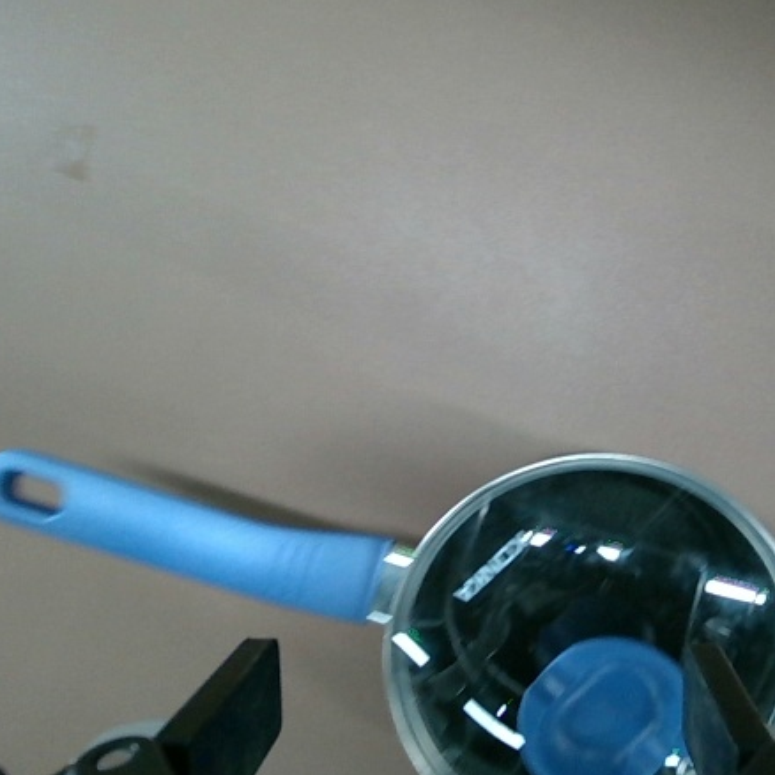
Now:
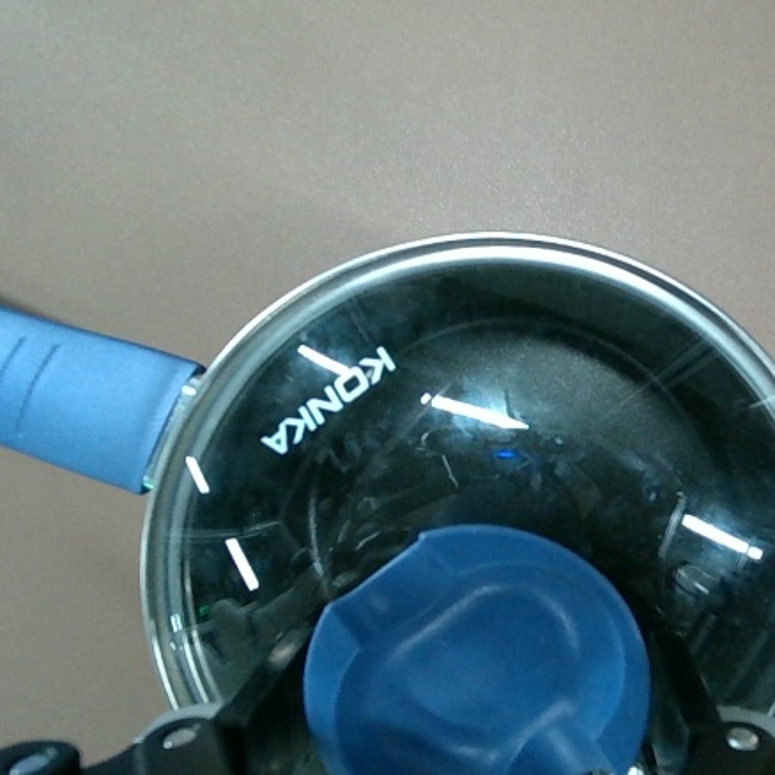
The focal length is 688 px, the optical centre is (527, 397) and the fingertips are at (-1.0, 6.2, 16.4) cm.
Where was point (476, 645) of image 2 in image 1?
[602, 700]
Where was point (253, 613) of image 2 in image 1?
[428, 678]
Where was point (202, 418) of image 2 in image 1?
[413, 583]
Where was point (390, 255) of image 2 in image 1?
[515, 474]
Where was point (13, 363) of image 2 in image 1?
[296, 560]
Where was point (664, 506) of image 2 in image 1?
[691, 581]
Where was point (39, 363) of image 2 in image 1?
[309, 557]
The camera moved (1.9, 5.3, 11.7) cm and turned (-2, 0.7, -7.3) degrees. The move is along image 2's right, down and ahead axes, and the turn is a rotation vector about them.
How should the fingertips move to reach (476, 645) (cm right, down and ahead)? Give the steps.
Same point in image 1: (602, 700)
Lens distortion: small
Corrected for the turn = (602, 700) rotated by (2, -0.7, 7.3) degrees = (556, 678)
Parallax in x = 556 - 476 = 80 px
Pixels from centre = 556 - 527 = 29 px
Depth = (focal length × move right - pixels from centre × move ahead) / parallax = (688 × 1.9 - 29 × 11.7) / 80 = (1307.2 - 339.3) / 80 = 967.9 / 80 = 12.1 cm
Right of the camera = (x - centre x) × depth / focal length = (476 - 527) × 12.1 / 688 = -0.9 cm
Down from the camera = (y - centre y) × depth / focal length = (645 - 397) × 12.1 / 688 = 4.4 cm
Offset = (right, down, depth) - fingertips = (-0.9, 4.4, 12.1) - (-1.0, 6.2, 16.4) = (0.1, -1.8, -4.3) cm
If I closed now, would that point be between the fingertips? no
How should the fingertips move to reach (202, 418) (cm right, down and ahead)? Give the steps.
Same point in image 1: (413, 583)
Lens distortion: small
Corrected for the turn = (413, 583) rotated by (2, -0.7, 7.3) degrees = (384, 542)
Parallax in x = 384 - 202 = 182 px
Pixels from centre = 384 - 527 = -143 px
Depth = (focal length × move right - pixels from centre × move ahead) / parallax = (688 × 1.9 - (-143) × 11.7) / 182 = (1307.2 - (-1673.1)) / 182 = 2980.3 / 182 = 16.4 cm
Right of the camera = (x - centre x) × depth / focal length = (202 - 527) × 16.4 / 688 = -7.7 cm
Down from the camera = (y - centre y) × depth / focal length = (418 - 397) × 16.4 / 688 = 0.5 cm
Offset = (right, down, depth) - fingertips = (-7.7, 0.5, 16.4) - (-1.0, 6.2, 16.4) = (-6.7, -5.7, 0.0) cm
If I closed now, would that point be between the fingertips? no
